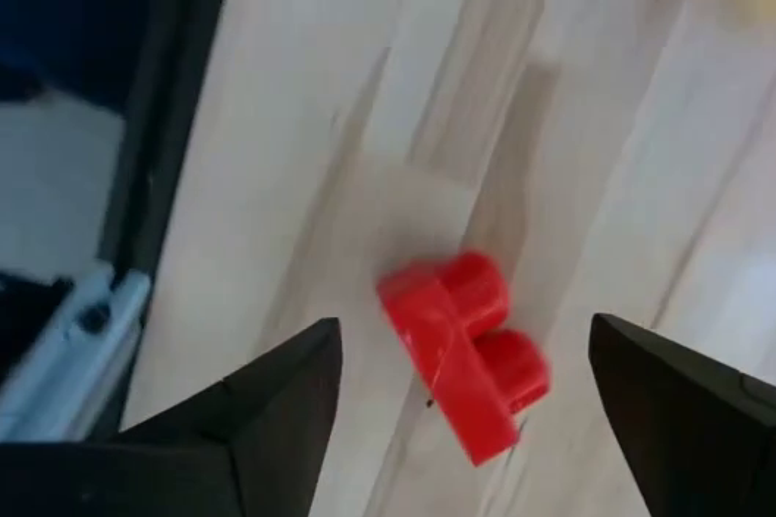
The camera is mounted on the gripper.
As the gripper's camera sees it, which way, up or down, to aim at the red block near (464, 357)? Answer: down
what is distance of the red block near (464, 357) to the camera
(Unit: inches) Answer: ~5.7 inches
